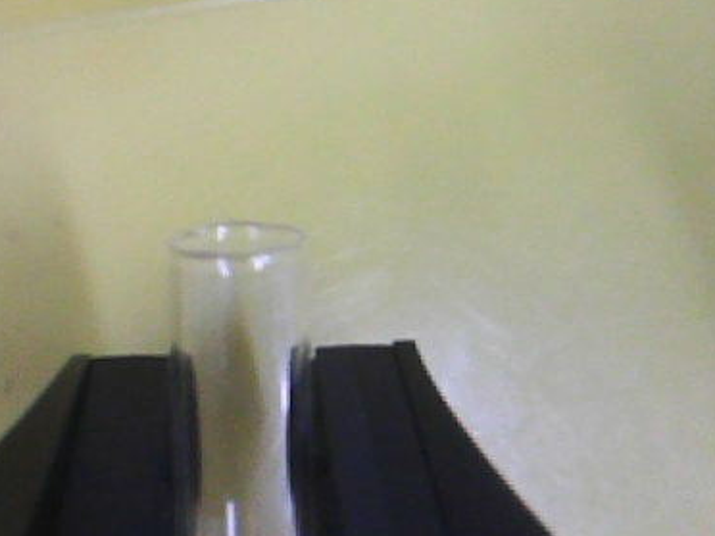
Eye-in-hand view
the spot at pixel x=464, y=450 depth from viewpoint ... 9.2 cm
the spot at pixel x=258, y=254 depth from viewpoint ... 17.1 cm
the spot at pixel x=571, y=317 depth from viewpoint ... 19.2 cm
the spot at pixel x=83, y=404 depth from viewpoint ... 9.7 cm
